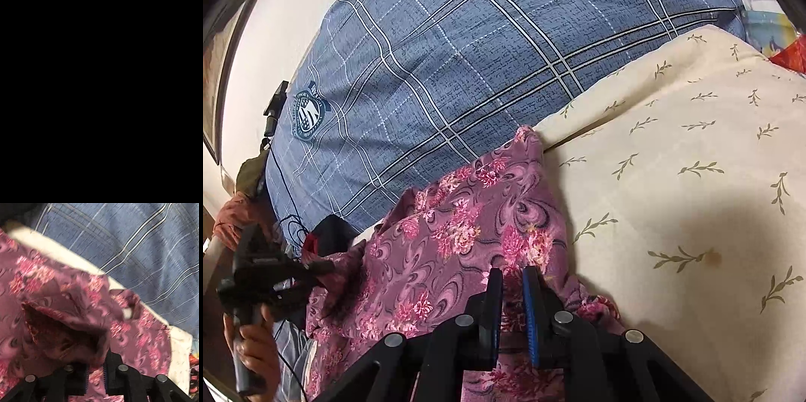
the blue plaid pillow near <154, 237> distance from lens:
7.8in
farther from camera (the point at <81, 234> vs the point at <4, 376>):
the point at <81, 234>
range to the point at <118, 252>:
8.5in
